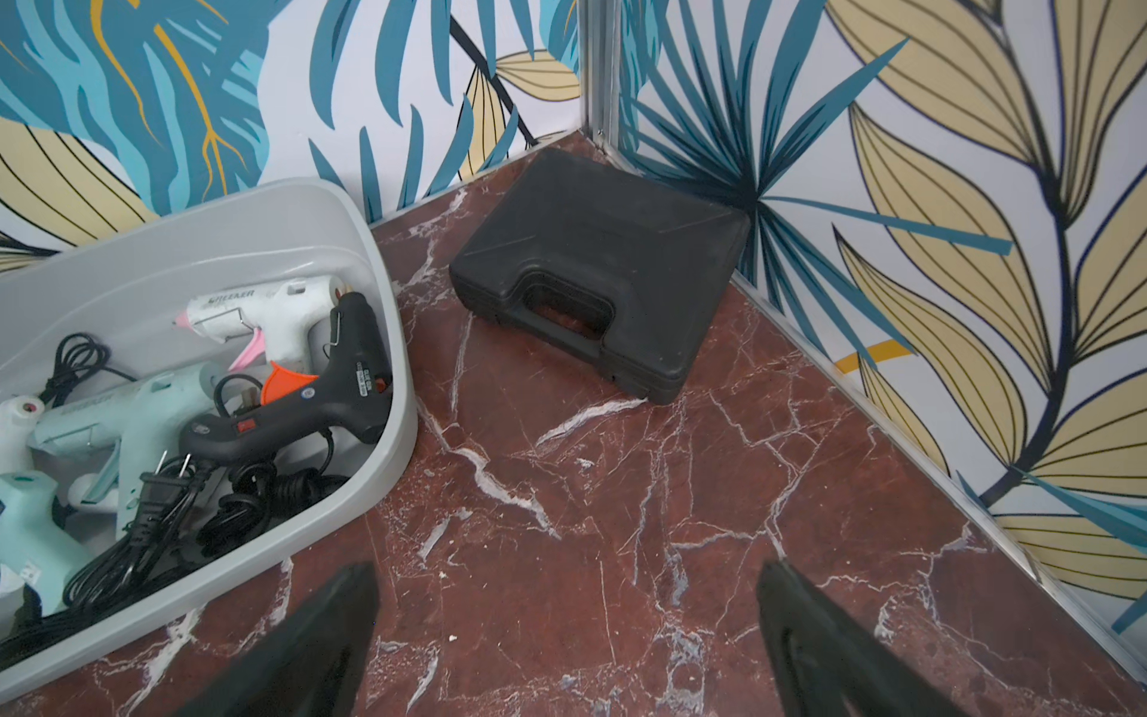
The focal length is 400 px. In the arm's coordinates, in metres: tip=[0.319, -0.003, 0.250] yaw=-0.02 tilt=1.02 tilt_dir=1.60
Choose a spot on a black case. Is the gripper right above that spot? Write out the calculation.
Black case: pixel (595, 245)
Going straight down, the gripper lands at: (590, 609)
Gap right in the image: about 0.015 m
Gap up in the image: about 0.265 m
Image right, in the arm's axes = (cos(yaw), sin(yaw)) = (cos(-0.02), sin(-0.02)) = (1.000, -0.020)
Image up, in the arm's axes = (-sin(yaw), cos(yaw)) = (0.020, 1.000)
Move = gap right * image right + gap up * image up = 0.015 * (1.000, -0.020) + 0.265 * (0.020, 1.000) = (0.020, 0.265) m
Goal = tip + move = (0.319, -0.003) + (0.020, 0.265) = (0.339, 0.262) m
Distance to move = sqrt(0.020^2 + 0.265^2) = 0.266 m
Lined up (within 0.02 m)? 0.266 >= 0.02, so no
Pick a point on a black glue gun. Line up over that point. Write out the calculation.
Black glue gun: pixel (348, 397)
Going straight down, the gripper lands at: (590, 609)
Gap right in the image: about -0.197 m
Gap up in the image: about 0.142 m
Image right, in the arm's axes = (cos(yaw), sin(yaw)) = (cos(-0.02), sin(-0.02)) = (1.000, -0.020)
Image up, in the arm's axes = (-sin(yaw), cos(yaw)) = (0.020, 1.000)
Move = gap right * image right + gap up * image up = -0.197 * (1.000, -0.020) + 0.142 * (0.020, 1.000) = (-0.194, 0.146) m
Goal = tip + move = (0.319, -0.003) + (-0.194, 0.146) = (0.125, 0.143) m
Distance to move = sqrt((-0.194)^2 + 0.146^2) = 0.243 m
Lined up before the move (within 0.02 m)? 0.243 >= 0.02, so no
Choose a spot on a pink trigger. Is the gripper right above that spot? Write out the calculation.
Pink trigger: pixel (257, 347)
Going straight down, the gripper lands at: (590, 609)
Gap right in the image: about -0.314 m
Gap up in the image: about 0.202 m
Image right, in the arm's axes = (cos(yaw), sin(yaw)) = (cos(-0.02), sin(-0.02)) = (1.000, -0.020)
Image up, in the arm's axes = (-sin(yaw), cos(yaw)) = (0.020, 1.000)
Move = gap right * image right + gap up * image up = -0.314 * (1.000, -0.020) + 0.202 * (0.020, 1.000) = (-0.310, 0.208) m
Goal = tip + move = (0.319, -0.003) + (-0.310, 0.208) = (0.009, 0.205) m
Distance to move = sqrt((-0.310)^2 + 0.208^2) = 0.373 m
Lined up (within 0.02 m)? 0.373 >= 0.02, so no
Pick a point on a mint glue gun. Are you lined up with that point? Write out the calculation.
Mint glue gun: pixel (133, 419)
Going straight down, the gripper lands at: (590, 609)
Gap right in the image: about -0.371 m
Gap up in the image: about 0.123 m
Image right, in the arm's axes = (cos(yaw), sin(yaw)) = (cos(-0.02), sin(-0.02)) = (1.000, -0.020)
Image up, in the arm's axes = (-sin(yaw), cos(yaw)) = (0.020, 1.000)
Move = gap right * image right + gap up * image up = -0.371 * (1.000, -0.020) + 0.123 * (0.020, 1.000) = (-0.369, 0.130) m
Goal = tip + move = (0.319, -0.003) + (-0.369, 0.130) = (-0.050, 0.127) m
Distance to move = sqrt((-0.369)^2 + 0.130^2) = 0.391 m
Lined up (within 0.02 m)? 0.391 >= 0.02, so no
